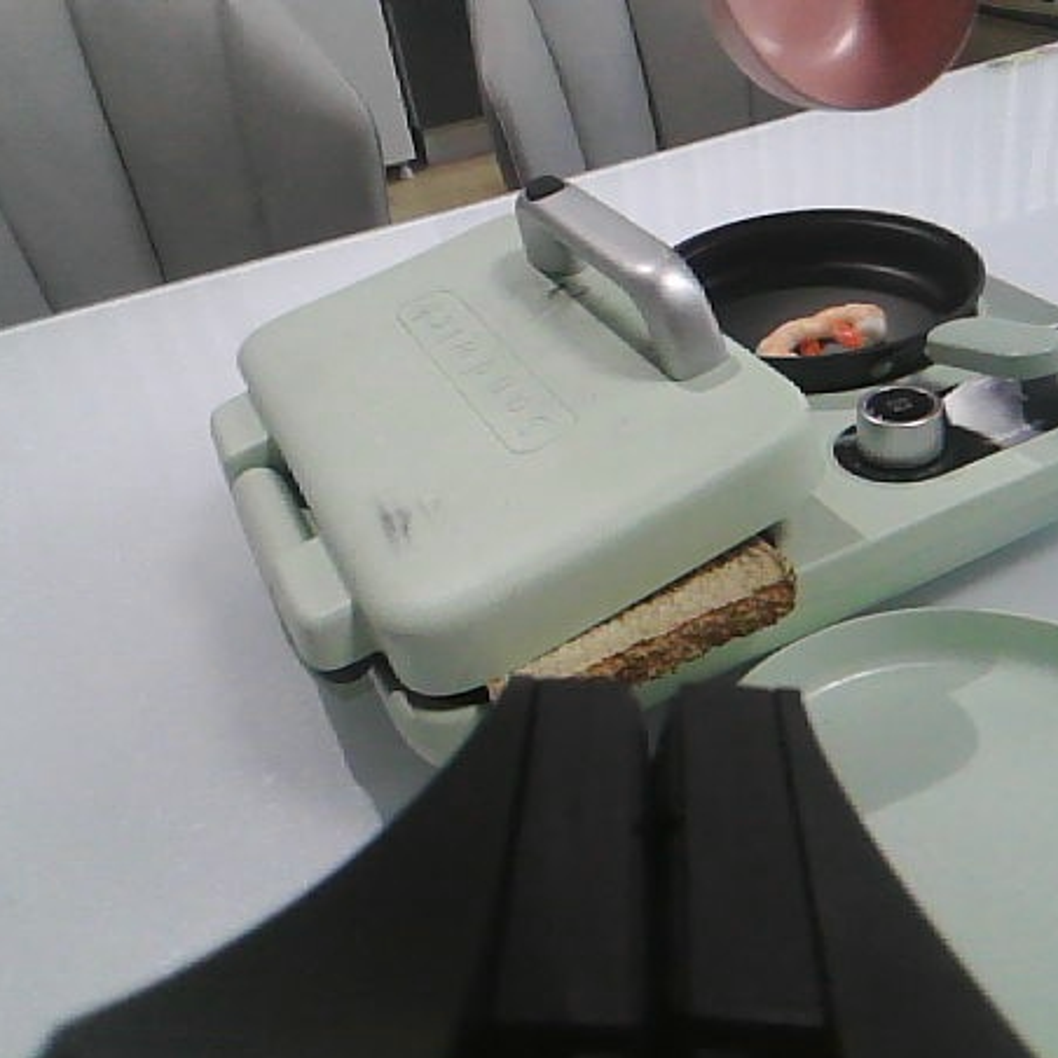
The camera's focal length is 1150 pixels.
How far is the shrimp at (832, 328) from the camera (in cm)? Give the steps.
Real size ≈ 5.9 cm
Edge pixels: (760, 341), (884, 319)
Apparent size = √((884 − 760)² + (341 − 319)²) = 126 px
Distance from the camera = focal length × real size / apparent size = 1150 × 5.9 / 126 = 53.8 cm
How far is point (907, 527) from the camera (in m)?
0.422
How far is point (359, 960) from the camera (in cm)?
7.0
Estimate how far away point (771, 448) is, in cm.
37.7
